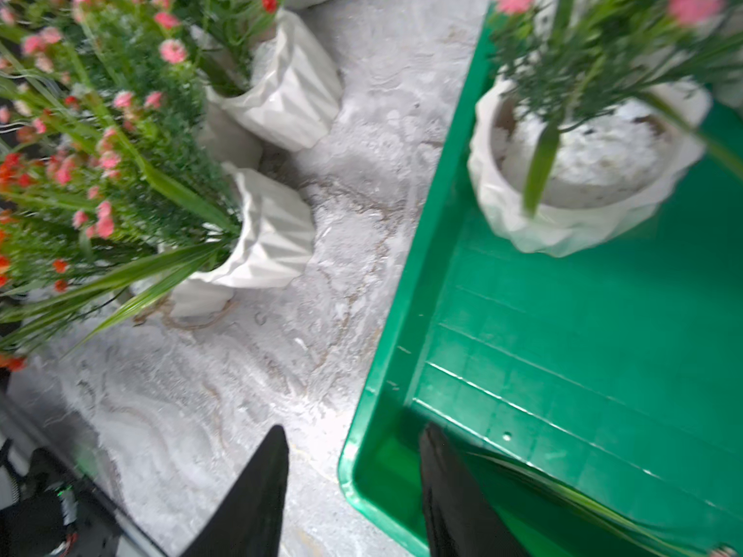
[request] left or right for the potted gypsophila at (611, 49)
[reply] Hmm, right.
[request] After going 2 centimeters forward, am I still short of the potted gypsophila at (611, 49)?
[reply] yes
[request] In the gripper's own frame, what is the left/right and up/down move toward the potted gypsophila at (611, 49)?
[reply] It's 7.4 centimeters right and 9.7 centimeters up in the gripper's frame.
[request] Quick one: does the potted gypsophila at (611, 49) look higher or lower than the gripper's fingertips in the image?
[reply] In the image, the potted gypsophila at (611, 49) appears higher than the gripper's fingertips.
